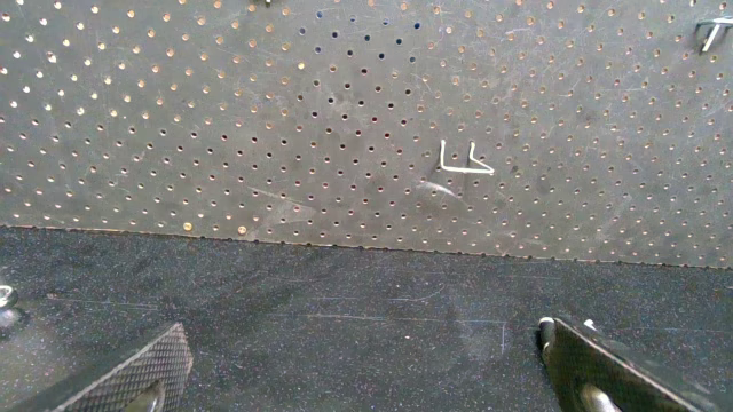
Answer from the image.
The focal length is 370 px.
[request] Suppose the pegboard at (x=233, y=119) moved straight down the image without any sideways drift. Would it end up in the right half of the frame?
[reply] no
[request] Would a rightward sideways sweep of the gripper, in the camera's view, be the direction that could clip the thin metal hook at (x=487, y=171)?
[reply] yes
